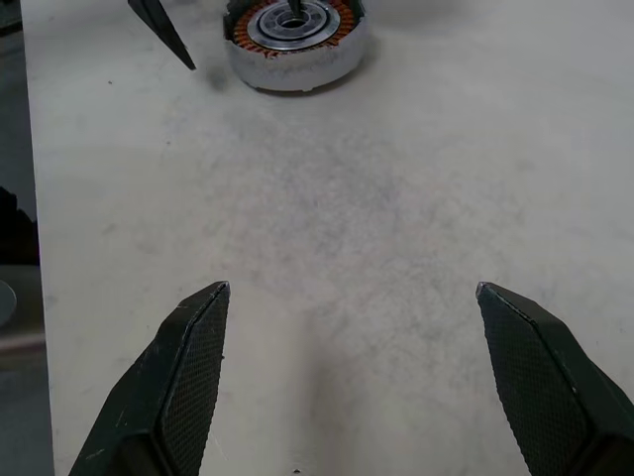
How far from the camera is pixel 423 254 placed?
0.171 metres

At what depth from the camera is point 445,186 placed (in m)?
0.190

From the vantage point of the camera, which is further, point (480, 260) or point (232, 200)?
point (232, 200)

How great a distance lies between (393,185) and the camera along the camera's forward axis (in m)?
0.193

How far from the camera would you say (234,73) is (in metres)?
0.254

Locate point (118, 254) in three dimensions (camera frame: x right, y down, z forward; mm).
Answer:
(-95, 8, 186)

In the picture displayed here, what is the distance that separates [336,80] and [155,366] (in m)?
0.214

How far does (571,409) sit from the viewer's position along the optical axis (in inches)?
2.56

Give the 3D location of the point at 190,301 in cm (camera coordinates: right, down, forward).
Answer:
(-2.9, 1.5, 9.0)

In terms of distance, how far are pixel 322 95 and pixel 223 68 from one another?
0.076 m

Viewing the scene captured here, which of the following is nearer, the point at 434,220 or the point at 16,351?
the point at 434,220

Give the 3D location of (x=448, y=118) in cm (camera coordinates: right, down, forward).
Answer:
(7.3, -6.6, 21.5)

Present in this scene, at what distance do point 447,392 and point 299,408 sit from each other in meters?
0.054

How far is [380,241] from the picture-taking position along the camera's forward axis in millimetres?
177

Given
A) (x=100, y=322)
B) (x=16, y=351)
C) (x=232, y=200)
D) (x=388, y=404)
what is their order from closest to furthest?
(x=388, y=404)
(x=100, y=322)
(x=232, y=200)
(x=16, y=351)

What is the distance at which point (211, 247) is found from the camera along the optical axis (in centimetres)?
18.3

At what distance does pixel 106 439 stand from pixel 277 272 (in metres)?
0.117

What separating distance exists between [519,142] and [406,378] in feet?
0.450

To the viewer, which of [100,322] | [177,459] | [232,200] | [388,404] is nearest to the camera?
[177,459]

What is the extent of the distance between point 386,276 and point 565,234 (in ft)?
0.266

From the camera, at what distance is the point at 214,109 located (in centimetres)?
23.7

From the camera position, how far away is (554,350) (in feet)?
0.238
